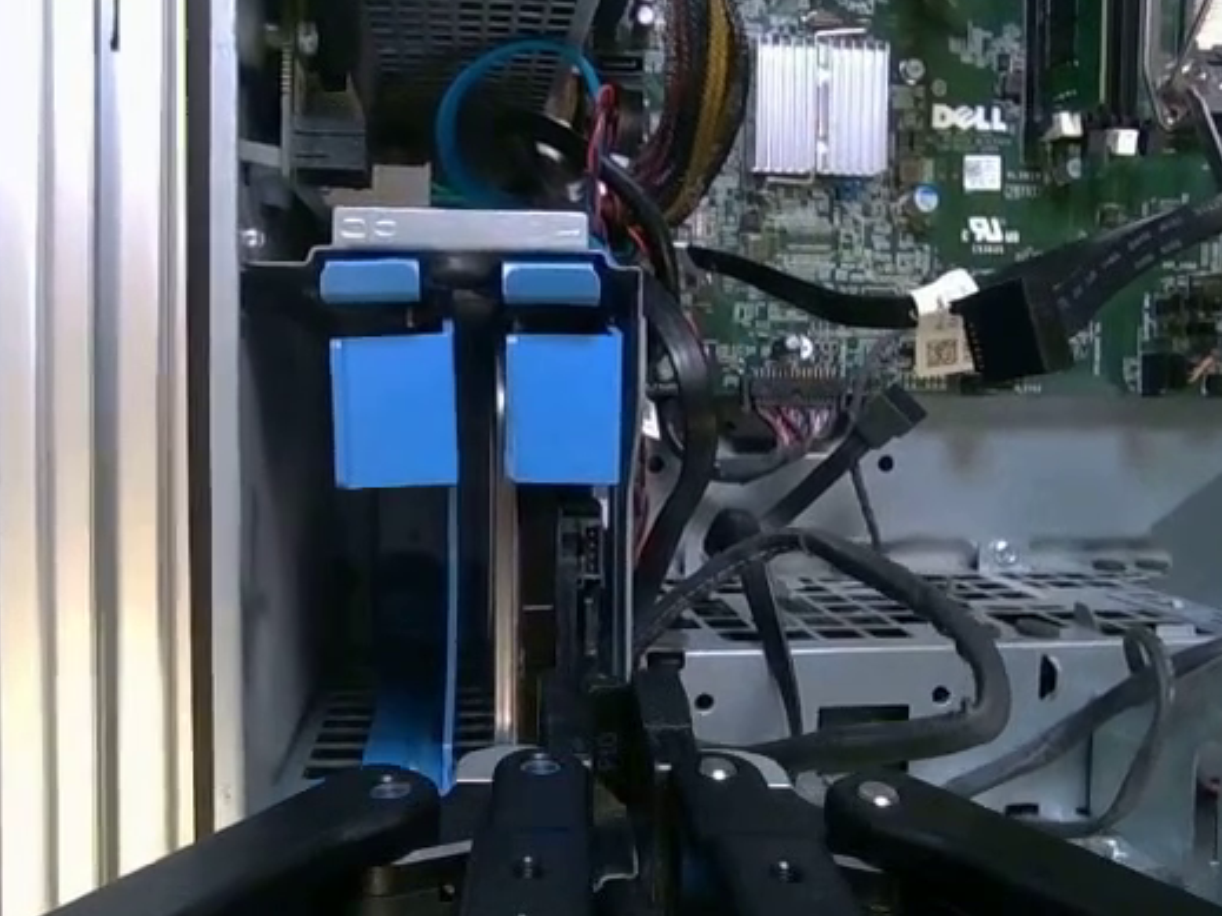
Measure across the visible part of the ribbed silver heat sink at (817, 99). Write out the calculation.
True size ≈ 4.4 cm
Edges: (817, 36), (817, 175)
Apparent size = 175 − 36 = 139 px
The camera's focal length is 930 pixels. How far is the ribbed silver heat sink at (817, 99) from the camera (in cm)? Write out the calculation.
Distance from the camera = focal length × true size ÷ apparent size = 930 × 4.4 ÷ 139 = 29.4 cm
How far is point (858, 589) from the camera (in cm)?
29.6
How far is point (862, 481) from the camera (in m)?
0.323
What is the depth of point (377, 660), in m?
0.288
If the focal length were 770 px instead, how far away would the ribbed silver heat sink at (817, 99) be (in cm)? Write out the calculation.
Distance from the camera = focal length × true size ÷ apparent size = 770 × 4.4 ÷ 139 = 24.4 cm
